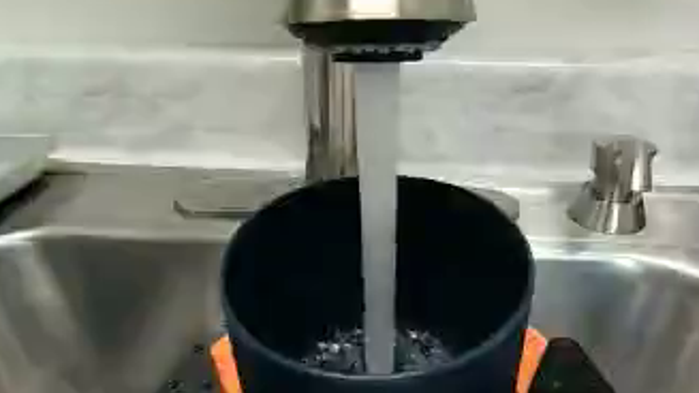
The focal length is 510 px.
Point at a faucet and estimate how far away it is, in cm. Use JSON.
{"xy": [606, 208], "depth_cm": 35.8}
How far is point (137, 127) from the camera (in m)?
0.460
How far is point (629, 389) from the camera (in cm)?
35.9
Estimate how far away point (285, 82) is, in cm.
43.1
